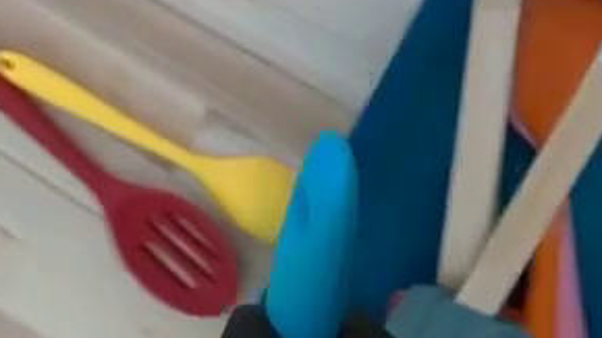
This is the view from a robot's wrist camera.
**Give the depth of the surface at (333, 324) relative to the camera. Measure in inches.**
I'd estimate 3.6 in.

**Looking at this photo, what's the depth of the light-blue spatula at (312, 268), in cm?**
8.9 cm, roughly.

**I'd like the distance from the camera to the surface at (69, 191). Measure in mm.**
The depth is 380 mm.

